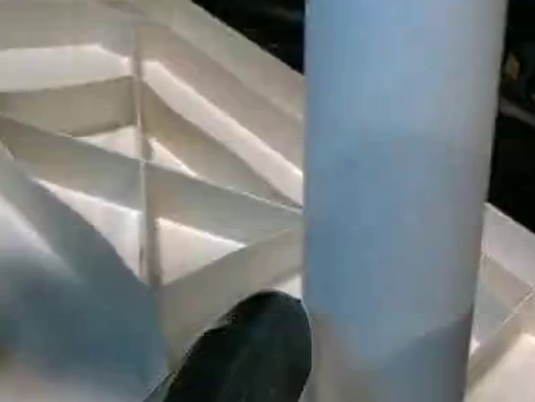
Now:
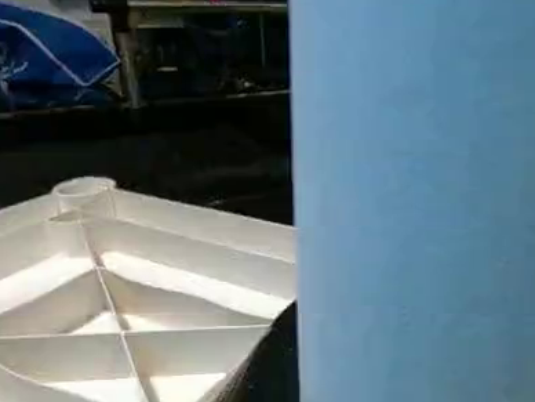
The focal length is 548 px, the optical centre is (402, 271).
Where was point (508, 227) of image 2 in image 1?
out of view
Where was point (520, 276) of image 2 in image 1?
out of view
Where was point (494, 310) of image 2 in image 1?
out of view
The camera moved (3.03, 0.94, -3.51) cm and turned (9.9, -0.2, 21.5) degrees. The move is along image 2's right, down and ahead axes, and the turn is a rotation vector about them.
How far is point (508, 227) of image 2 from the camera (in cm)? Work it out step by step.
Same point in image 1: out of view, so can't triangulate
Depth ≈ 5.1 cm
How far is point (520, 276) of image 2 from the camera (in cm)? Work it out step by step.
Same point in image 1: out of view, so can't triangulate
Depth ≈ 5.2 cm
